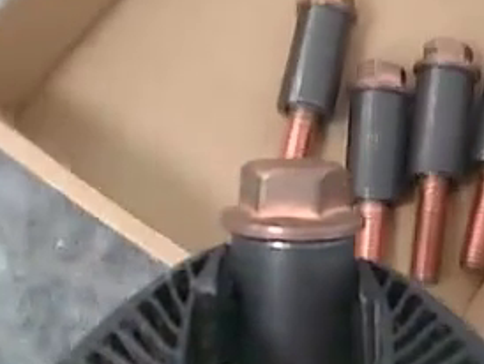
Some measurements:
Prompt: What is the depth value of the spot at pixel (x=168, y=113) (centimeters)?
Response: 26.3 cm, roughly.

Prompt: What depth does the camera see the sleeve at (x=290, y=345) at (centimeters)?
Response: About 12.0 cm from the camera.

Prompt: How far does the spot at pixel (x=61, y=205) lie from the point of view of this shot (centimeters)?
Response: Approximately 25.6 cm.

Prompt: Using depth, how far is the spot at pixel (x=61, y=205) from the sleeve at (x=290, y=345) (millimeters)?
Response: About 151 mm apart.

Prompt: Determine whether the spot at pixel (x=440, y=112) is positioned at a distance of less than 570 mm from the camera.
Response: Yes

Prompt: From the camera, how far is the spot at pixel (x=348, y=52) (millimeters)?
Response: Depth: 263 mm.

